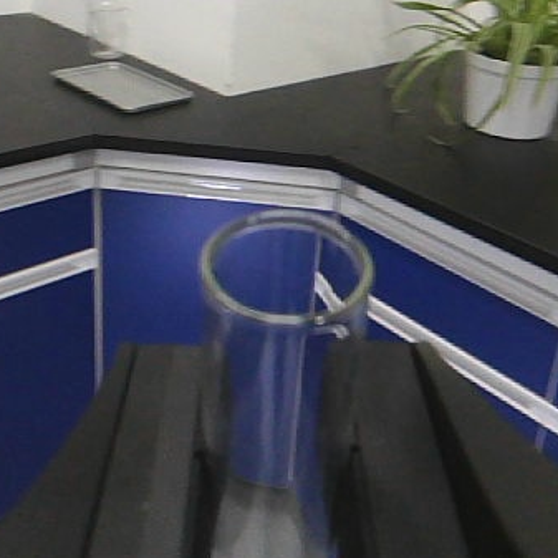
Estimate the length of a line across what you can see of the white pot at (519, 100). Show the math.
True span ≈ 14.1 cm
Edge pixels: (466, 92), (556, 106)
Apparent span = √((556 - 466)² + (106 - 92)²) = 91 px
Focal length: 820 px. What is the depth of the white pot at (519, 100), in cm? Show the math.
Distance = focal length · true span / apparent span = 820 · 14.1 / 91 = 127.1 cm
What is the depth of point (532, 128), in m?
1.314
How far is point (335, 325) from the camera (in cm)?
10.2
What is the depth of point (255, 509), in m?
0.101
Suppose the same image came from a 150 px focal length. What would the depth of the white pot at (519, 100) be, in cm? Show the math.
Distance = focal length · true span / apparent span = 150 · 14.1 / 91 = 23.2 cm
